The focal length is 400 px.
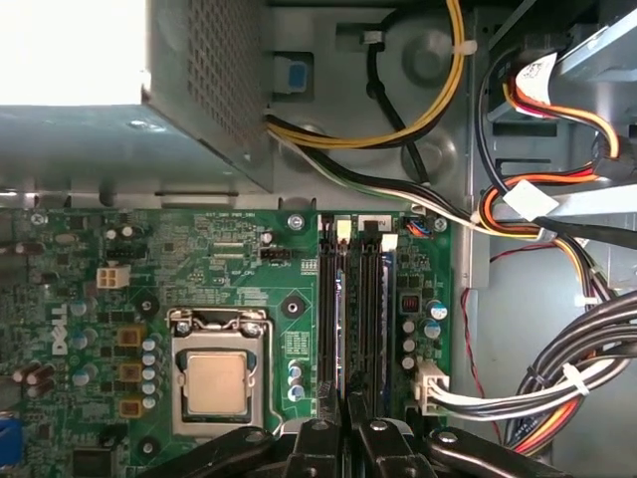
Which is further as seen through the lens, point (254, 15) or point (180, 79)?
point (254, 15)

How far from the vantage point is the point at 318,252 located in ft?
0.648

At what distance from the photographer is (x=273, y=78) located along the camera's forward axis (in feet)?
0.660

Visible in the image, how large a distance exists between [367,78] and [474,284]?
0.398 ft

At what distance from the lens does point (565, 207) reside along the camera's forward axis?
124mm

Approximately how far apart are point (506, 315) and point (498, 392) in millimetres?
43

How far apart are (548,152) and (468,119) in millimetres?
44

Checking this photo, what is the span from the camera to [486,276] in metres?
0.205

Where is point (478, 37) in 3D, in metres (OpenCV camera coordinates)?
(0.082, -0.105, 0.199)

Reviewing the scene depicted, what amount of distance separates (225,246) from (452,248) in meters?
0.117

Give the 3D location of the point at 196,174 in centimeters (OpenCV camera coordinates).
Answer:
(-4.2, -2.4, 13.7)

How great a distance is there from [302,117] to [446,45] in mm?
84

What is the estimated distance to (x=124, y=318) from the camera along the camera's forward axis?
0.200m

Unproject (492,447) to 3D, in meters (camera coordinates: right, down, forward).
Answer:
(0.041, 0.048, 0.092)

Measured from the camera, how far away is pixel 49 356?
0.665 ft

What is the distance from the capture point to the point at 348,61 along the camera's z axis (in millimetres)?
207

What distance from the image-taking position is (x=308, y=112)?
0.208 metres

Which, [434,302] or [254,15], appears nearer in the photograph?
[254,15]

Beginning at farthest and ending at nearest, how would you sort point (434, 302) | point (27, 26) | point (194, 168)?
point (434, 302), point (194, 168), point (27, 26)

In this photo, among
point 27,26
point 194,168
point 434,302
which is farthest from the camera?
point 434,302

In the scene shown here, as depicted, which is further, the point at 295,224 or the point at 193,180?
the point at 295,224

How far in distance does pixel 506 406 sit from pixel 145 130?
0.157 m

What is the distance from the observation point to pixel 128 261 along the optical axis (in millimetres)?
201
